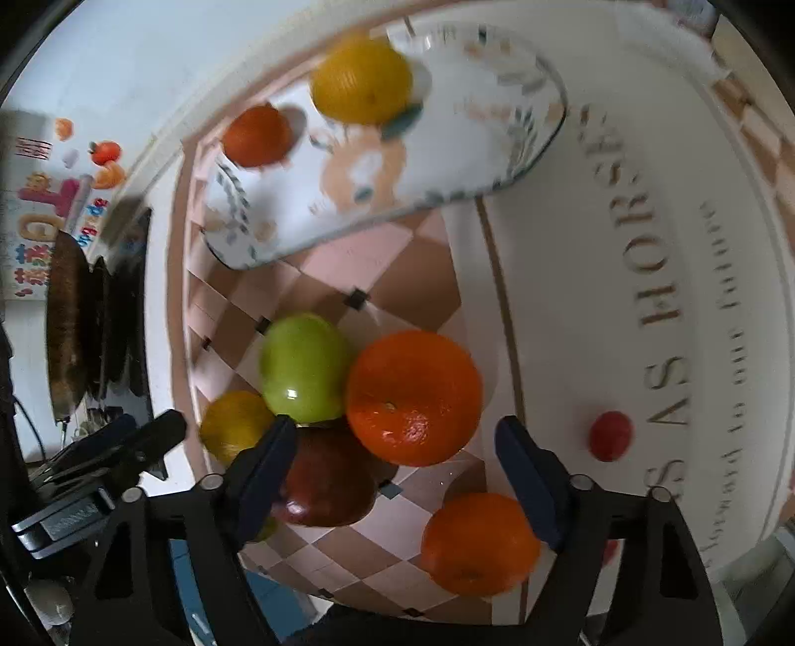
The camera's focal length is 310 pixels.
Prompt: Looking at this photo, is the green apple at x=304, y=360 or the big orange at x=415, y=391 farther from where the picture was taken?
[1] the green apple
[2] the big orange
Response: [1] the green apple

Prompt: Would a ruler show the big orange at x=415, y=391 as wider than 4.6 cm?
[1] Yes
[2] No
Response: [1] Yes

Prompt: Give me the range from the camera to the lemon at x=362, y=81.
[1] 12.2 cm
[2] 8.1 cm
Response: [1] 12.2 cm

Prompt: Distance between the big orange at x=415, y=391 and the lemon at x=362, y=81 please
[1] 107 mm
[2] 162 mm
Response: [2] 162 mm

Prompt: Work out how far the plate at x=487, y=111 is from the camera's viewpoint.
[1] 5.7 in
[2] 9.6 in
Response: [1] 5.7 in

